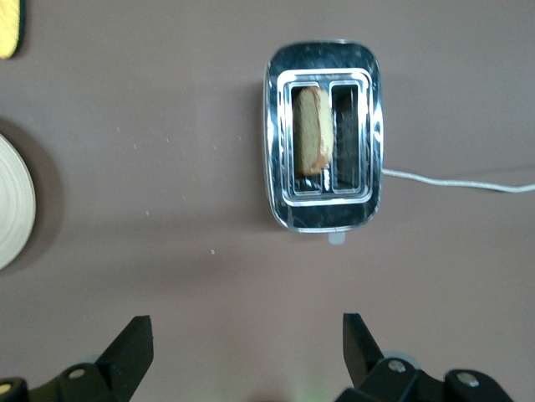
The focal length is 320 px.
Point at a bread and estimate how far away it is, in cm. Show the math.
Location: (313, 113)
Edges: (313, 87), (313, 175)
Apparent span = 175 - 87 = 88 px
Physical span ≈ 10.8 cm
Depth = focal length * physical span / apparent span = 320 * 10.8 / 88 = 39.3 cm
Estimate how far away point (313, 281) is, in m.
0.630
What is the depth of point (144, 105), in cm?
56.9
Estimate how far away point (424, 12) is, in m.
0.572
